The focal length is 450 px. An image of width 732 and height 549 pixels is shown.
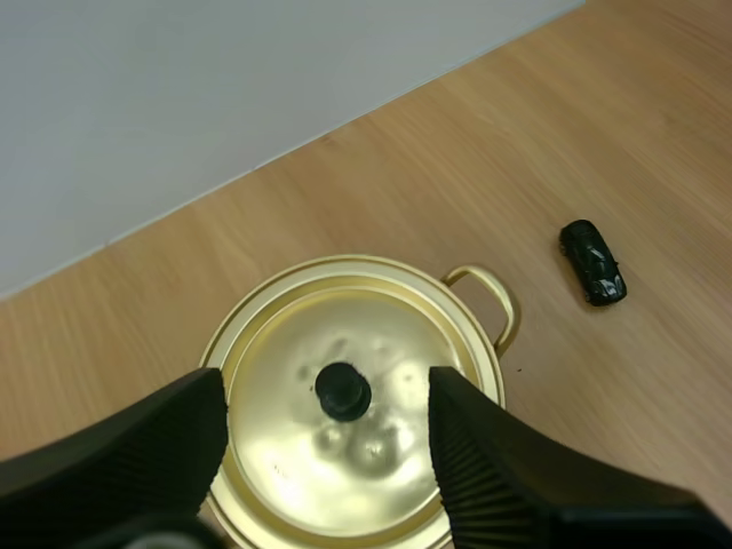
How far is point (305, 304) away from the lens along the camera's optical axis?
10.76 inches

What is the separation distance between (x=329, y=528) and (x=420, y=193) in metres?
0.264

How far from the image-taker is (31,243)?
13.25 inches

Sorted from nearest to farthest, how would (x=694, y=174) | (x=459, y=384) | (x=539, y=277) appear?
1. (x=459, y=384)
2. (x=539, y=277)
3. (x=694, y=174)

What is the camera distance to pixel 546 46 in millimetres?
456

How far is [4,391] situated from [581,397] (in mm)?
419

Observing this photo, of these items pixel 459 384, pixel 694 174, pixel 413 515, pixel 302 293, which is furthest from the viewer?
pixel 694 174

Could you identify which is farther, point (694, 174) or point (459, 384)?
point (694, 174)

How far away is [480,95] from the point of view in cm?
43.1

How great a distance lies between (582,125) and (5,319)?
0.522 m

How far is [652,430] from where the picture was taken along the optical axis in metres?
0.295

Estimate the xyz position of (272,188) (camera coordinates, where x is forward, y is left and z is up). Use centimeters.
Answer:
(39.7, 9.0, 7.6)

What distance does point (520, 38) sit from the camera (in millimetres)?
463

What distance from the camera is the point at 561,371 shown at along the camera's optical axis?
0.315 meters

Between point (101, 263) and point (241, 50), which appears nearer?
point (241, 50)

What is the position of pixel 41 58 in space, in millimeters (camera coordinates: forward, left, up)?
(246, 186, 120)

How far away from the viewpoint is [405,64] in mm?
408

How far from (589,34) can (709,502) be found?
0.434 meters

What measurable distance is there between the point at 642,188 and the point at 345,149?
10.26 inches

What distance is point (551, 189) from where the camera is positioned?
0.381 meters

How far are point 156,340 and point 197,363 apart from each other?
1.57 inches

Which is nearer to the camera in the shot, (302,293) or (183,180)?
(302,293)

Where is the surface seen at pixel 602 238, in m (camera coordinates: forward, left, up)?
(0.340, -0.175, 0.027)
